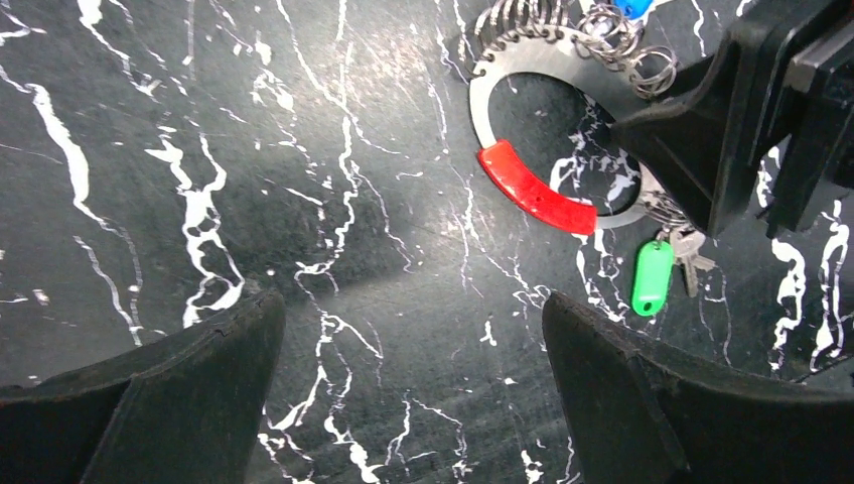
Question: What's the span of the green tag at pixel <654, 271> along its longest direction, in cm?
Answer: ~4.7 centimeters.

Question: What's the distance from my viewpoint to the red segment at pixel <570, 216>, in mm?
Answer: ~240 millimeters.

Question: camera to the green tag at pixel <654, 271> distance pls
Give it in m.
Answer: ~0.260 meters.

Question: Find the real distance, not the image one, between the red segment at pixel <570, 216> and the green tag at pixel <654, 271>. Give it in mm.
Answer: ~69 millimeters.

